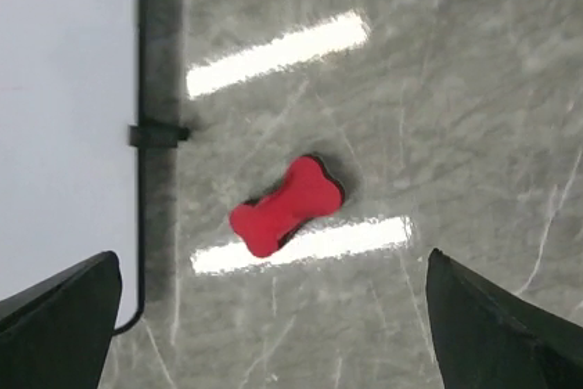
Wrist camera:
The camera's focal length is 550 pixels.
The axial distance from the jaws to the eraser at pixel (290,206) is 4.7 inches.
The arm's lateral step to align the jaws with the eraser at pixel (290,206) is 0.2 inches right.
